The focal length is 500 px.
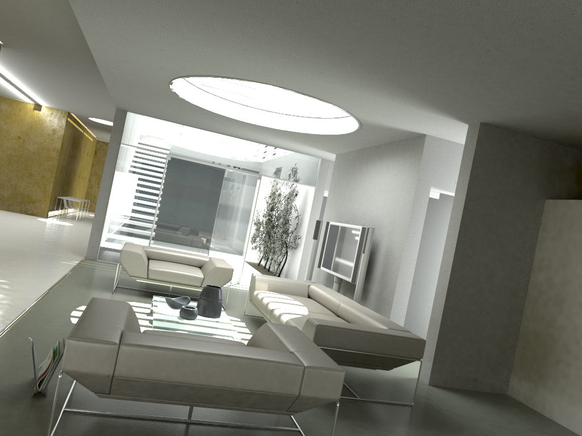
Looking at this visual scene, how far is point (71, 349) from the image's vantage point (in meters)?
2.43

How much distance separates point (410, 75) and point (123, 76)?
3.82 m

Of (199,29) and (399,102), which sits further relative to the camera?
(399,102)

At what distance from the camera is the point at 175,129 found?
9.18 metres

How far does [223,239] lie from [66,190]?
423 inches

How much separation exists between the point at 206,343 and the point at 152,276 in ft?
13.0

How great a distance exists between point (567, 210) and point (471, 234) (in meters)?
0.96

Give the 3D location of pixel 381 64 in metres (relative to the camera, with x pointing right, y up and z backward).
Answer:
(0.72, 1.22, -3.99)

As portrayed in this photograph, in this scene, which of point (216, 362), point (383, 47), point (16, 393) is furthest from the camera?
point (383, 47)

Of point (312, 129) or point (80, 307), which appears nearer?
point (80, 307)

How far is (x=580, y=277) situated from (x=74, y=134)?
53.6 ft

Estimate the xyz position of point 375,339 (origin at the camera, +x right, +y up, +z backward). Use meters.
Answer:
(0.70, -1.00, -4.17)

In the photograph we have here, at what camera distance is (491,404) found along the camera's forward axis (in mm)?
4821

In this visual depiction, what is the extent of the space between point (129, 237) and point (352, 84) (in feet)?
19.0

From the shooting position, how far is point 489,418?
172 inches

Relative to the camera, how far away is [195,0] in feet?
11.4

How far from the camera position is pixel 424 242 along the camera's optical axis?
6337 millimetres

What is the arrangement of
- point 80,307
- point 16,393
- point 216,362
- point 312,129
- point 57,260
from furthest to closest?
1. point 57,260
2. point 312,129
3. point 80,307
4. point 16,393
5. point 216,362

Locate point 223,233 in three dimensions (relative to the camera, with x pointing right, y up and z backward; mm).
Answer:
(-1273, -293, -9449)

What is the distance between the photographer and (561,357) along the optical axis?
4740 mm

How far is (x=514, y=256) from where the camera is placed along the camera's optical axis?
526cm

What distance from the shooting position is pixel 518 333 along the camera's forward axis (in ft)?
17.4

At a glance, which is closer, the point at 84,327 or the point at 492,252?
the point at 84,327
